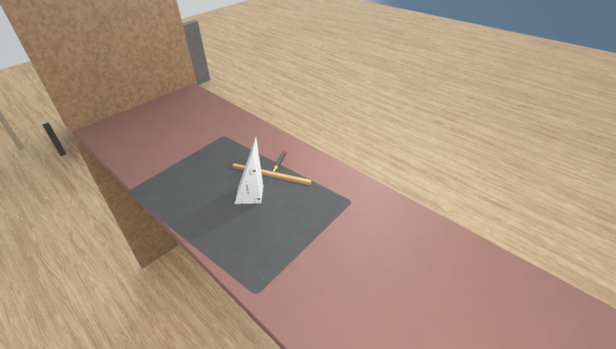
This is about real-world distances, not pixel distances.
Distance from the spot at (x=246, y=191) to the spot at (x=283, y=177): 145 mm
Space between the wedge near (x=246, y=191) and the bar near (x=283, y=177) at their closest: 49 mm
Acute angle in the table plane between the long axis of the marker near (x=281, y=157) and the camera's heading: 18 degrees
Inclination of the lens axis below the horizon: 40 degrees
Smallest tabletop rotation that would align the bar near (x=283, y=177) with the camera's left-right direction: 20 degrees
